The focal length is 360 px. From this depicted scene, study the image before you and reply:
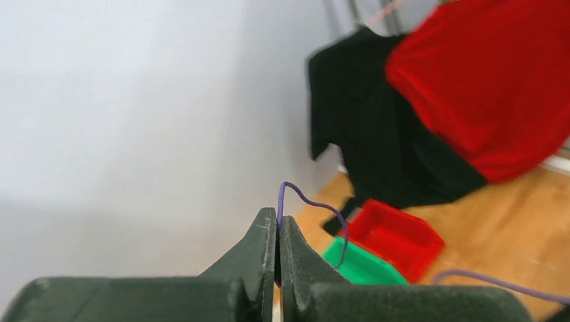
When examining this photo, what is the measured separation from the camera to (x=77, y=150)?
0.63 meters

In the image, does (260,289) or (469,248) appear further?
(469,248)

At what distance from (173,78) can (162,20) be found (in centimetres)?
10.4

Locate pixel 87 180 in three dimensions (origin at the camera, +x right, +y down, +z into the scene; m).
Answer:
(-0.361, 0.035, 0.653)

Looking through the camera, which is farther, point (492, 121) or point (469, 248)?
point (492, 121)

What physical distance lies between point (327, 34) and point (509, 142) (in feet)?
1.60

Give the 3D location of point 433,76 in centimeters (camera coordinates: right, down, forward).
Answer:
(30.5, -17.3, 75.6)

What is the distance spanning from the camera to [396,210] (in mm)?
796

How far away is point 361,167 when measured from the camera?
0.86 m

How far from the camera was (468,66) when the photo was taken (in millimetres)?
725

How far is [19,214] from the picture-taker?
1.964 ft

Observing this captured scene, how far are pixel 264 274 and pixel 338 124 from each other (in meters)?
0.75

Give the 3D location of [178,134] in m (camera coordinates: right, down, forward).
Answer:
(-0.218, -0.054, 0.739)

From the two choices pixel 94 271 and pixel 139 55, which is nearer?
pixel 139 55

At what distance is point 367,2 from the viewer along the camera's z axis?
954mm

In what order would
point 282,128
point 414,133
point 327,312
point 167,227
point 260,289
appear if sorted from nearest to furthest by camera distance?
point 327,312 → point 260,289 → point 167,227 → point 414,133 → point 282,128

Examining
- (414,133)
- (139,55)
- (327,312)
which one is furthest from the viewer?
(414,133)

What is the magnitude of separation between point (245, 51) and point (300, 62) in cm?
15.8

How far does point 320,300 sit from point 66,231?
2.454 ft

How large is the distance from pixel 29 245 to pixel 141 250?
0.20m

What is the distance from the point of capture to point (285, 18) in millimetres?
821

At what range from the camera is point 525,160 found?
728mm

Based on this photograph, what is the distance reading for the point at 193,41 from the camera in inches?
27.82
